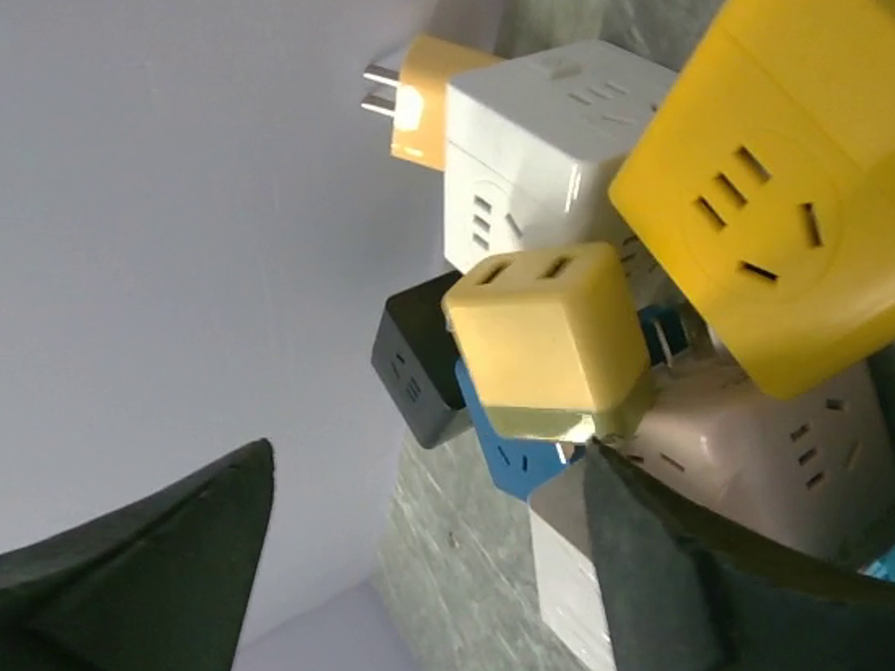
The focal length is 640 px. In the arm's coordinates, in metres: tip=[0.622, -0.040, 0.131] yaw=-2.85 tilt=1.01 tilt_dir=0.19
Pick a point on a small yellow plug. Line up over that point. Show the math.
Small yellow plug: at (433, 60)
Spot straight below the gripper: (519, 410)
Offset right in the image: about -0.111 m
Offset up in the image: about 0.043 m
Image right, in the arm's axes = (cos(yaw), sin(yaw)) = (cos(-2.85), sin(-2.85)) = (-0.958, -0.287)
Image up, in the arm's axes = (-sin(yaw), cos(yaw)) = (0.287, -0.958)
Move = offset right * image right + offset up * image up = -0.111 * (-0.958, -0.287) + 0.043 * (0.287, -0.958) = (0.119, -0.009) m
New position = tip + move = (0.622, -0.040) + (0.119, -0.009) = (0.741, -0.049) m
Distance to move = sqrt(0.119^2 + (-0.009)^2) = 0.119 m
Already lined up (within 0.02 m)? 0.119 >= 0.02, so no
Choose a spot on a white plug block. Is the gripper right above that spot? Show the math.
White plug block: at (801, 469)
Spot straight below the gripper: (519, 410)
Offset right in the image: about 0.049 m
Offset up in the image: about -0.005 m
Image right, in the arm's axes = (cos(yaw), sin(yaw)) = (cos(-2.85), sin(-2.85)) = (-0.958, -0.287)
Image up, in the arm's axes = (-sin(yaw), cos(yaw)) = (0.287, -0.958)
Move = offset right * image right + offset up * image up = 0.049 * (-0.958, -0.287) + (-0.005) * (0.287, -0.958) = (-0.048, -0.009) m
New position = tip + move = (0.622, -0.040) + (-0.048, -0.009) = (0.574, -0.049) m
Distance to move = sqrt((-0.048)^2 + (-0.009)^2) = 0.049 m
Lined up (within 0.02 m)? 0.049 >= 0.02, so no
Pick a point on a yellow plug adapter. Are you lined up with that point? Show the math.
Yellow plug adapter: at (787, 182)
Spot straight below the gripper: (519, 410)
Offset right in the image: about 0.029 m
Offset up in the image: about 0.068 m
Image right, in the arm's axes = (cos(yaw), sin(yaw)) = (cos(-2.85), sin(-2.85)) = (-0.958, -0.287)
Image up, in the arm's axes = (-sin(yaw), cos(yaw)) = (0.287, -0.958)
Move = offset right * image right + offset up * image up = 0.029 * (-0.958, -0.287) + 0.068 * (0.287, -0.958) = (-0.008, -0.073) m
New position = tip + move = (0.622, -0.040) + (-0.008, -0.073) = (0.614, -0.113) m
Distance to move = sqrt((-0.008)^2 + (-0.073)^2) = 0.073 m
Lined up (within 0.02 m)? 0.073 >= 0.02, so no
